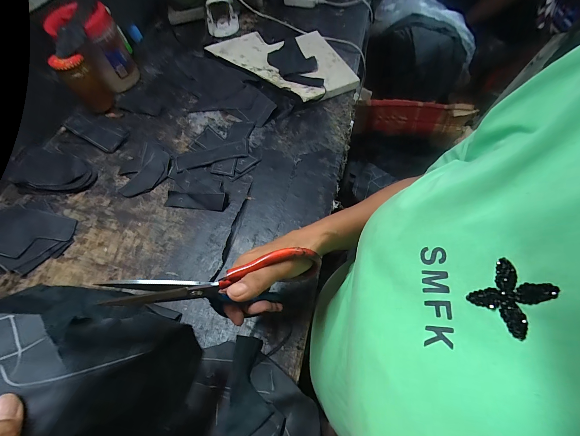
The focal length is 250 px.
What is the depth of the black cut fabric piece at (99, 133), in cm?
53.2
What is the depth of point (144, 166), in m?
0.48
